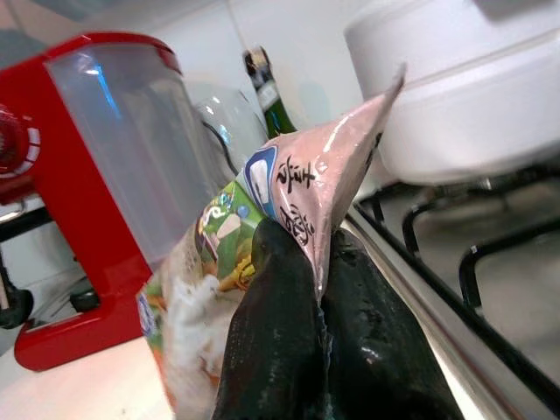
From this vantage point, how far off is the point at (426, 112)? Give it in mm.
It's 300 millimeters away.
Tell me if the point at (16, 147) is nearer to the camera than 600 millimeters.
yes
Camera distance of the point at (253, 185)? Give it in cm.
The point at (253, 185) sits about 10.4 centimeters away.
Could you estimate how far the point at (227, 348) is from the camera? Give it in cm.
The depth is 6.2 centimeters.
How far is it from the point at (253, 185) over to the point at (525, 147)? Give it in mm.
Roughly 275 millimeters.
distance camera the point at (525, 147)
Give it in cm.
About 28.0 centimeters.
